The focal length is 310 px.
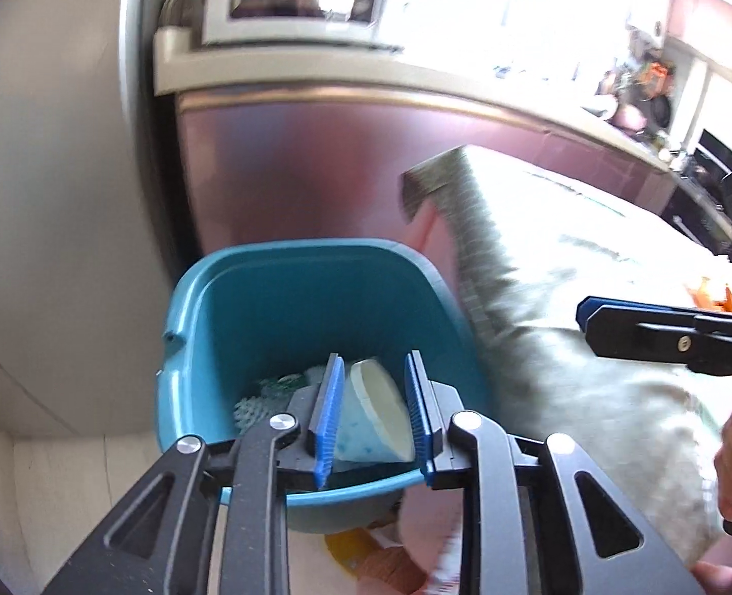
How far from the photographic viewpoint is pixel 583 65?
1.09 meters

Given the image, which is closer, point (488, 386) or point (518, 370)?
point (518, 370)

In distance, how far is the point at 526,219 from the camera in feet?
0.73

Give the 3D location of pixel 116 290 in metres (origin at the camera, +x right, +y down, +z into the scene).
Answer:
(-0.347, -0.005, 0.335)

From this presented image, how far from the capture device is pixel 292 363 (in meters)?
0.31

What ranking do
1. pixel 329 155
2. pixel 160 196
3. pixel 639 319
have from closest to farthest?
pixel 639 319, pixel 160 196, pixel 329 155

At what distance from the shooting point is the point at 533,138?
0.54 m

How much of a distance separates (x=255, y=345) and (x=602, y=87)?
201.1 cm

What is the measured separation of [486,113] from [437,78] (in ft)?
0.43

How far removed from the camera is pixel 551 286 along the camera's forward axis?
169 mm

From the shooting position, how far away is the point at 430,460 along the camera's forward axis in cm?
6.9

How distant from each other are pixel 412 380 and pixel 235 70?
39.2 cm

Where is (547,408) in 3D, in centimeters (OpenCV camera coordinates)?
(7.9, 5.0, 11.4)

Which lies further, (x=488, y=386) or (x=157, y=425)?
(x=488, y=386)

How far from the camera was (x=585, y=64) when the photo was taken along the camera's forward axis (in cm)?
108.2

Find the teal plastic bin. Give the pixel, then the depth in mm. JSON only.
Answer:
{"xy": [248, 310], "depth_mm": 251}

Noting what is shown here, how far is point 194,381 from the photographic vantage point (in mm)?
165

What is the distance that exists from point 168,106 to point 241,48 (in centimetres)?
12.3

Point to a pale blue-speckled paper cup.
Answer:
[375, 422]
